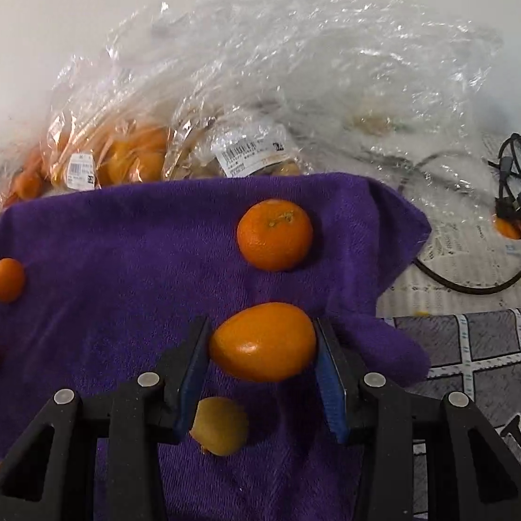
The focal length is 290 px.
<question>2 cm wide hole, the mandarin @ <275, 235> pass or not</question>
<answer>no</answer>
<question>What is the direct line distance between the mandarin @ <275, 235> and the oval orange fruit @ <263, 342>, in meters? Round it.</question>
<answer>They're about 0.07 m apart.</answer>
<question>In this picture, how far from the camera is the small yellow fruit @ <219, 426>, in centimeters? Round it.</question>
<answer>10 cm, roughly.</answer>
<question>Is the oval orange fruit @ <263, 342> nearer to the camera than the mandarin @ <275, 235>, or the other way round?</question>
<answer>Going with the oval orange fruit.</answer>
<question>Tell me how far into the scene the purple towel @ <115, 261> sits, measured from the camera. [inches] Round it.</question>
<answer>7 in.</answer>
